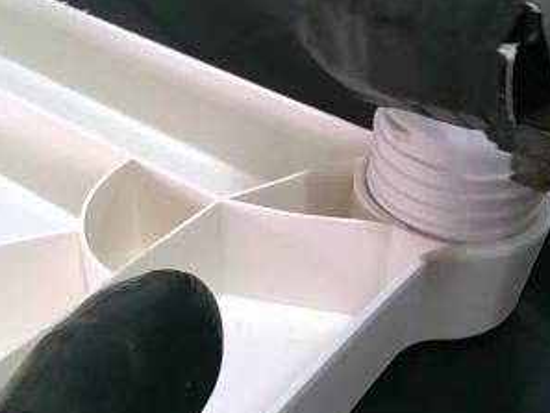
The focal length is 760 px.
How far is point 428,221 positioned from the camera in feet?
0.629

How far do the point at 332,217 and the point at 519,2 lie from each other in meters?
0.075

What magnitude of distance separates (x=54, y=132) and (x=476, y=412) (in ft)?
0.505

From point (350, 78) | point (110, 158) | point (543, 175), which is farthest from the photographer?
point (110, 158)

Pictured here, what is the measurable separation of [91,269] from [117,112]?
0.105 m

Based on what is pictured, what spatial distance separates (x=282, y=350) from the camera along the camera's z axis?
0.640 feet

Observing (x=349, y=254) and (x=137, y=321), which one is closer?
(x=137, y=321)

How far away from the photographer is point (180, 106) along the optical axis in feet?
0.875

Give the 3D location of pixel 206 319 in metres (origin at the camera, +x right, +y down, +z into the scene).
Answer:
(-0.008, 0.014, 0.095)

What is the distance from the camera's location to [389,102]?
0.580 ft

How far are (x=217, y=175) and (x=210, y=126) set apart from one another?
0.017 meters

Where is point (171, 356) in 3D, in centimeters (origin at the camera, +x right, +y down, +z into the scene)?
(-1.1, 1.7, 8.3)

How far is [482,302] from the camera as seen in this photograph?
19.8 centimetres

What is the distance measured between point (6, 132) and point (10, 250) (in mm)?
82

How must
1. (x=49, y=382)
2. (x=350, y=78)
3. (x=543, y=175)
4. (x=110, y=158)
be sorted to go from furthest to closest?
(x=110, y=158), (x=350, y=78), (x=543, y=175), (x=49, y=382)

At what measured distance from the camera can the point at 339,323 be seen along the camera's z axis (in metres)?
0.203

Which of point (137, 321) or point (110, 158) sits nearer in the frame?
point (137, 321)

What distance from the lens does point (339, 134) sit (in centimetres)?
22.7

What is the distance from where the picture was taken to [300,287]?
0.667ft

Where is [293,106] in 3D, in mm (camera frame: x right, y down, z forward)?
(6, -31, 237)

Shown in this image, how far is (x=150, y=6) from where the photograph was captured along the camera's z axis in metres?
0.354

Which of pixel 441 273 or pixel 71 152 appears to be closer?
pixel 441 273

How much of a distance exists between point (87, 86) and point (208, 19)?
0.082m
